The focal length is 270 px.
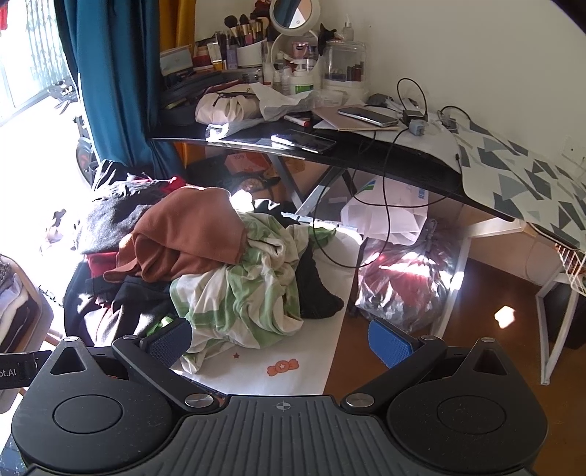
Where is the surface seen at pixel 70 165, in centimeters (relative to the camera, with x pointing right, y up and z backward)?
(-170.2, 73.4, -163.3)

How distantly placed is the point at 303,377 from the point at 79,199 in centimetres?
232.3

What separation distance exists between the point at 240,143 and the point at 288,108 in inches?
8.44

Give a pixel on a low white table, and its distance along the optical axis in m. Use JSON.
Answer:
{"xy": [315, 359], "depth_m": 0.506}

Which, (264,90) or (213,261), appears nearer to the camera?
(213,261)

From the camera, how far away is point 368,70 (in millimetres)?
797

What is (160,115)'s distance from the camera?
32.22 inches

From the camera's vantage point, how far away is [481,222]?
773mm

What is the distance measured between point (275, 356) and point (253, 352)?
0.043 meters

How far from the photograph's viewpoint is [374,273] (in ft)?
3.267

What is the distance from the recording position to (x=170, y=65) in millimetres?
762

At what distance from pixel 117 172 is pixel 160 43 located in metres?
0.510

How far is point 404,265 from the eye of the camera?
0.946 m

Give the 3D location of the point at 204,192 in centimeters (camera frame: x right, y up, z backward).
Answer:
(-15.0, 12.5, -51.6)

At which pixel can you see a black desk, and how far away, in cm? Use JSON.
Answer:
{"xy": [403, 157], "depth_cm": 55.7}

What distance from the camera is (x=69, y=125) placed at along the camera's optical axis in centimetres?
138.9

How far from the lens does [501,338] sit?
0.948 m

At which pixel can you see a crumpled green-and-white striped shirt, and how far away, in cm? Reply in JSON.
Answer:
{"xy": [242, 293], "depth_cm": 45.8}

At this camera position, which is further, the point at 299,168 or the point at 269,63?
the point at 299,168

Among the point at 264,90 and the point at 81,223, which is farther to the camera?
the point at 264,90
